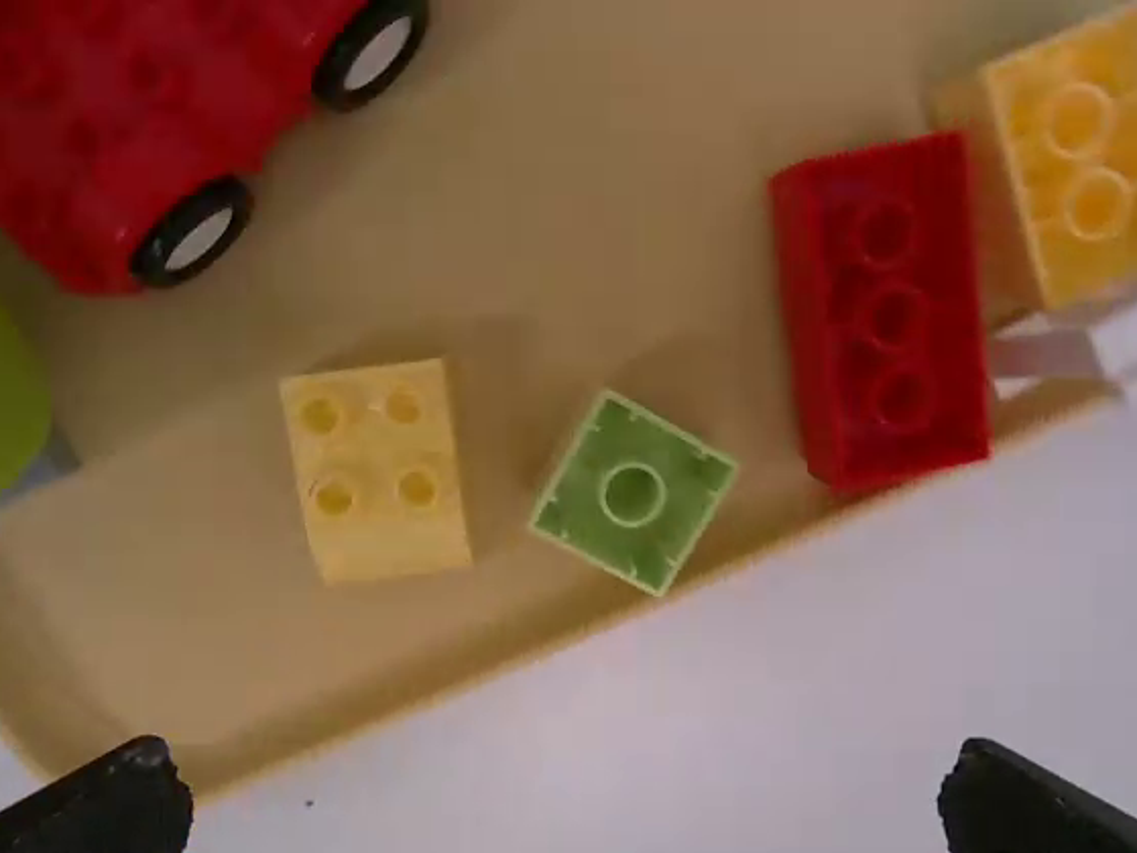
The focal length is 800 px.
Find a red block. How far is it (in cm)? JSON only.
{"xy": [887, 314], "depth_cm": 15.9}
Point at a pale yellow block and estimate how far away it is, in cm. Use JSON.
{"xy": [377, 471], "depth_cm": 16.2}
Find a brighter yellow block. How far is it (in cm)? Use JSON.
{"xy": [1089, 153], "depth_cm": 15.2}
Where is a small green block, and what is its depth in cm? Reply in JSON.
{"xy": [631, 493], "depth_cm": 16.6}
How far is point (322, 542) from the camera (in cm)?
16.4
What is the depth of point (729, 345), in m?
0.179
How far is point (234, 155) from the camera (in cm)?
14.4
